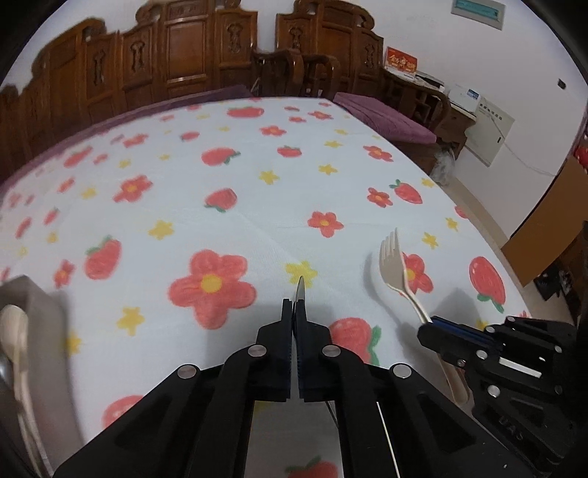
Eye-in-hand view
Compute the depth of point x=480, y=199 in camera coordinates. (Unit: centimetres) Roughly 117.9 centimetres
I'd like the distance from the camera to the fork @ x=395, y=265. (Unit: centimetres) Roughly 14.4 centimetres
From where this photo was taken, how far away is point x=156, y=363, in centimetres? Roughly 12.5 centimetres
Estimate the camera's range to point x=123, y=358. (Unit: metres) Roughly 0.119 metres
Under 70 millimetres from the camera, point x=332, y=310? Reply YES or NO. NO
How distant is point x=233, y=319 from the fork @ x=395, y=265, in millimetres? Roughly 121 millimetres
